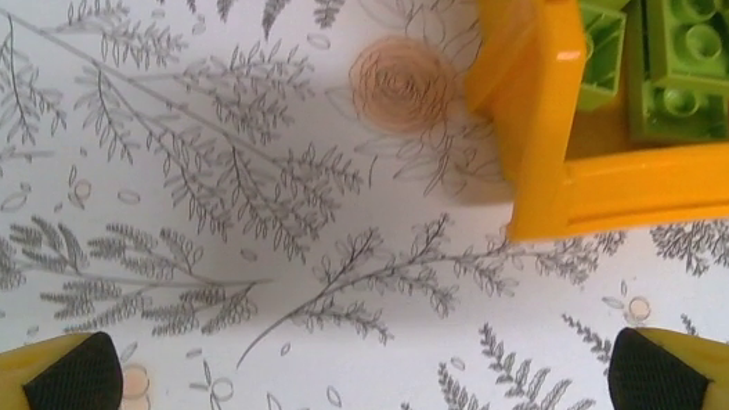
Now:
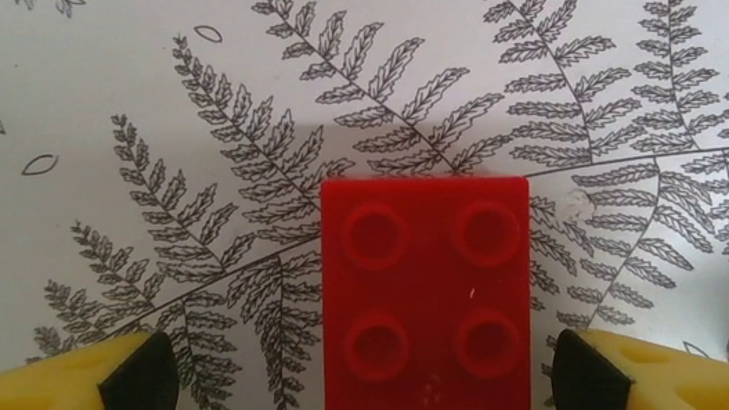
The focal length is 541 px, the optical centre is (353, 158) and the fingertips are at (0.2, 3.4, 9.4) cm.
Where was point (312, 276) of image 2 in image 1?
out of view
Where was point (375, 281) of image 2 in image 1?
out of view
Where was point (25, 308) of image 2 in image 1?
out of view
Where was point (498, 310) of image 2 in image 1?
out of view
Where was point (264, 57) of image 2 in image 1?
[486, 379]
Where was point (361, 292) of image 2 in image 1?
out of view
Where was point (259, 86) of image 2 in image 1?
[482, 396]
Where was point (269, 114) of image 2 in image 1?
out of view
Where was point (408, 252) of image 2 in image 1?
out of view
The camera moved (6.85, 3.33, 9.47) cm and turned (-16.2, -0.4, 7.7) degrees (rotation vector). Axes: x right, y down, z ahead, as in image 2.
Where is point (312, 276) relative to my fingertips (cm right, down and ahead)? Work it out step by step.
Same point in image 1: out of view, so can't triangulate
Depth ≈ 9.9 cm
Right of the camera = (x - centre x) * depth / focal length = (312 - 353) * 9.9 / 541 = -0.8 cm
Down from the camera = (y - centre y) * depth / focal length = (276 - 158) * 9.9 / 541 = 2.2 cm
From the fingertips = (right, down, depth) - fingertips = (-0.8, 2.2, 9.9) - (0.2, 3.4, 9.4) = (-1.0, -1.2, 0.5) cm
Would the fingertips close on that exact spot? maybe
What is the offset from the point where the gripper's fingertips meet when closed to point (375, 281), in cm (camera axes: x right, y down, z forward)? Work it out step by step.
Same point in image 1: out of view, so can't triangulate
Depth ≈ 8.0 cm
Right of the camera = (x - centre x) * depth / focal length = (375 - 353) * 8.0 / 541 = 0.3 cm
Down from the camera = (y - centre y) * depth / focal length = (281 - 158) * 8.0 / 541 = 1.8 cm
From the fingertips = (right, down, depth) - fingertips = (0.3, 1.8, 8.0) - (0.2, 3.4, 9.4) = (0.1, -1.6, -1.4) cm
Would the fingertips close on that exact spot? no
